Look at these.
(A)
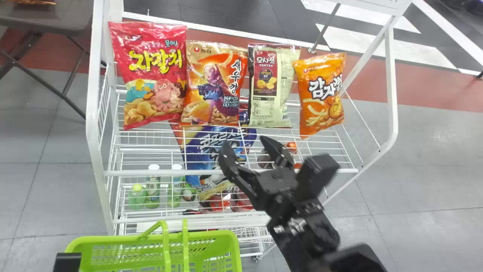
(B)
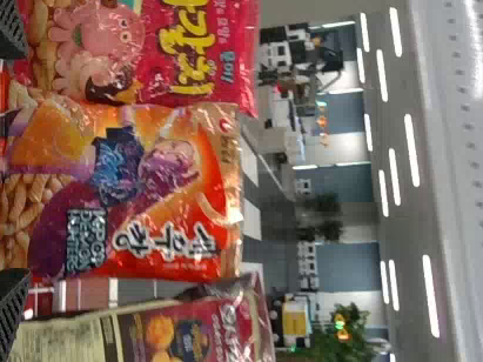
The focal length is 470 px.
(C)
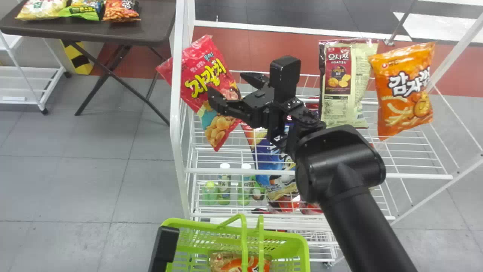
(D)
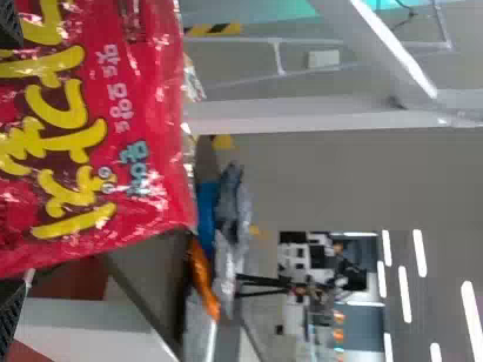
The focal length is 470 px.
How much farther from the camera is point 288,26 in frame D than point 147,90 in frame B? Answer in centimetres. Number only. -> 171
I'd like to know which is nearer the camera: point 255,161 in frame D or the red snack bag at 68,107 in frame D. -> red snack bag at 68,107 in frame D
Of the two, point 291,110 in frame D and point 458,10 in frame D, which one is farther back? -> point 458,10 in frame D
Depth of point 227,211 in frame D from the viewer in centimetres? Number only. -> 145
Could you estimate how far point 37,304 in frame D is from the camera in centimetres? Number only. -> 161
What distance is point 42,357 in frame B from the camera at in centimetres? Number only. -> 31
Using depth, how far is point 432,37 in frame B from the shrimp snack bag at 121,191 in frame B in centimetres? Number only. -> 29
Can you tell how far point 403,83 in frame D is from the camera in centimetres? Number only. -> 25
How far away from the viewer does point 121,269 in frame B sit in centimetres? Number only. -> 36
